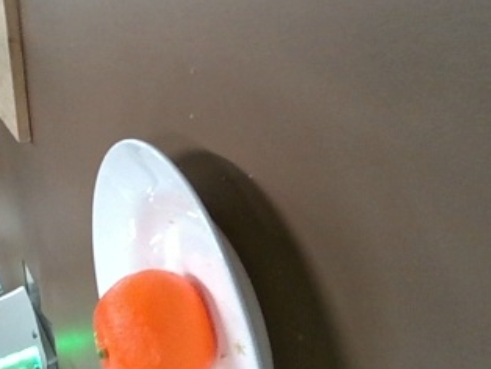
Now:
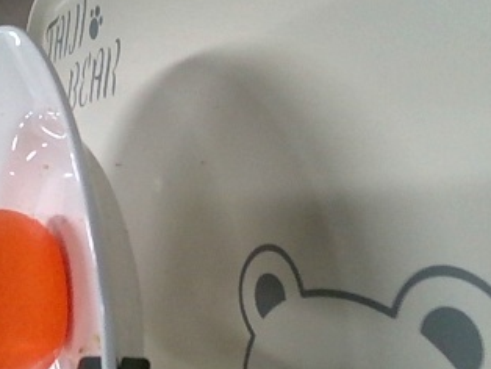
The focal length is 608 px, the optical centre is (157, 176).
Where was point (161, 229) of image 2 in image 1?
out of view
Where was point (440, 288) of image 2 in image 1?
out of view
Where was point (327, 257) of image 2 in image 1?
out of view
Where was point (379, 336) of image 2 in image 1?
out of view
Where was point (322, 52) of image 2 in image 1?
out of view
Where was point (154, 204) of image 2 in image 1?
out of view
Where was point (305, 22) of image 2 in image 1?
out of view
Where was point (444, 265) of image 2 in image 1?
out of view
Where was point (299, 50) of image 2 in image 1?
out of view
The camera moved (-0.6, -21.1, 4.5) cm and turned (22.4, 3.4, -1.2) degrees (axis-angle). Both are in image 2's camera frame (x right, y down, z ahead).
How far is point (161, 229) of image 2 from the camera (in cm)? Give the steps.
In image 1: out of view, so can't triangulate
Estimated depth ≈ 26.7 cm
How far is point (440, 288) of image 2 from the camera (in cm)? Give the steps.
In image 1: out of view, so can't triangulate
Estimated depth ≈ 14.3 cm
